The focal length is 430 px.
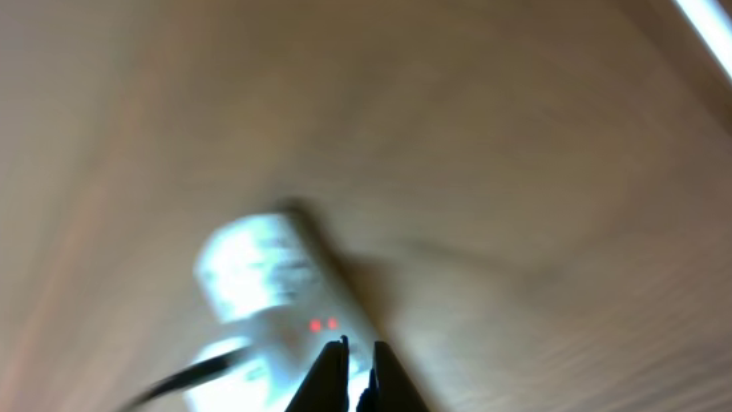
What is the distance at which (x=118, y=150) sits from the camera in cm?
33.7

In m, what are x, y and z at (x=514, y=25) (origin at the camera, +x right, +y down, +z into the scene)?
(0.058, -0.070, 0.167)

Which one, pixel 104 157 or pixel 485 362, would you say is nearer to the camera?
pixel 485 362

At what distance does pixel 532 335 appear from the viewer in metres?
0.171

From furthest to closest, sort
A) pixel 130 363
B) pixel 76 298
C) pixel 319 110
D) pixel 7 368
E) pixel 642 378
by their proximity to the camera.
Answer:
1. pixel 7 368
2. pixel 76 298
3. pixel 130 363
4. pixel 319 110
5. pixel 642 378

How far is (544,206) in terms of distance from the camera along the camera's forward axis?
0.543 ft

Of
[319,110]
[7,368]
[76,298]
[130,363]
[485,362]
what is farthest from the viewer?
[7,368]

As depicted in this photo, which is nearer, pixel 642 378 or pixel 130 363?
pixel 642 378

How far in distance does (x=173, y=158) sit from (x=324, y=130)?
0.136 m

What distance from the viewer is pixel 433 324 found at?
194mm

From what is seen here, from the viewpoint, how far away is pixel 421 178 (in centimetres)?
19.3

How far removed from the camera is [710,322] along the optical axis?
5.50 inches

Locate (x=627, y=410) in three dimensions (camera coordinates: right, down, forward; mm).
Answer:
(93, 73, 154)

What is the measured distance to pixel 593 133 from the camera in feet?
0.508

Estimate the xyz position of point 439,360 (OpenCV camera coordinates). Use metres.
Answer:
(0.033, 0.069, 0.194)

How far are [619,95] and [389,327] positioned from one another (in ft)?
0.447

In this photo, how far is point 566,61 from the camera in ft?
0.518

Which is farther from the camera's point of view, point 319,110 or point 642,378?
point 319,110

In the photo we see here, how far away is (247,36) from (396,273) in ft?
0.528

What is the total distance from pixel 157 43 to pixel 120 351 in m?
0.251

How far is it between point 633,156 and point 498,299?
0.239 ft

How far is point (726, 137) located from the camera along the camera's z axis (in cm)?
13.5

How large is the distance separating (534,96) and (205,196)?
0.681 ft
